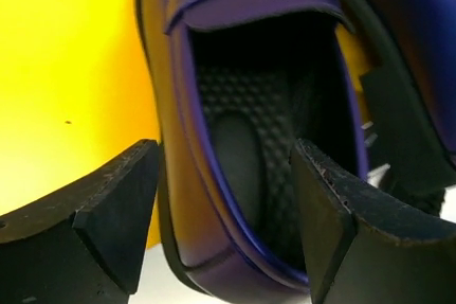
What forward advance puts the fingertips level with the loafer at (240,15)?
a: 60 millimetres b: 111 millimetres
-> a: 60 millimetres
How far is the loafer at (240,15) laterally from where the fingertips are?
-> right: 6 millimetres
